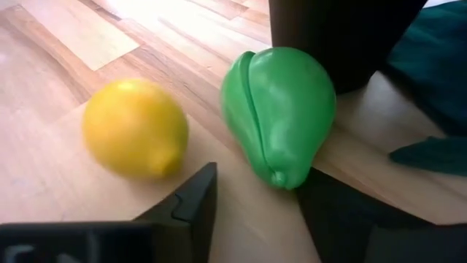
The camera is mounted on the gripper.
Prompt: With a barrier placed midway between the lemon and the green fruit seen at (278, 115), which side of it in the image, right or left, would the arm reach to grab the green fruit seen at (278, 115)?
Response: right

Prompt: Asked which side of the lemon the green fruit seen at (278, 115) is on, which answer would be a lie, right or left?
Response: left

